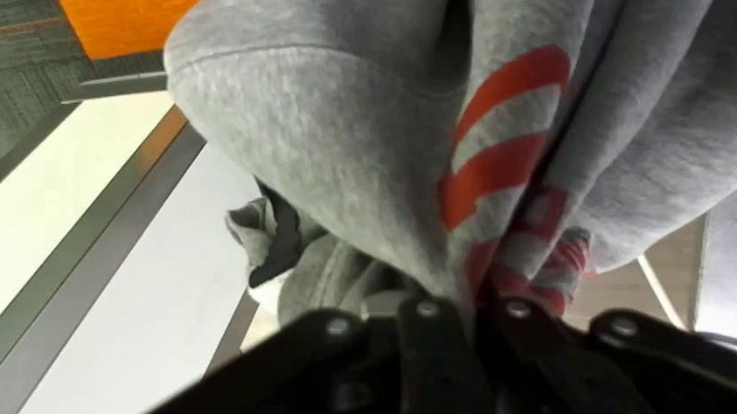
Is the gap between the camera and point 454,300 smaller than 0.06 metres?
no
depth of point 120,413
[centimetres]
118.7 centimetres
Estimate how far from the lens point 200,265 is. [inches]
58.9 inches
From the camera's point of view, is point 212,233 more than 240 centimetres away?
no
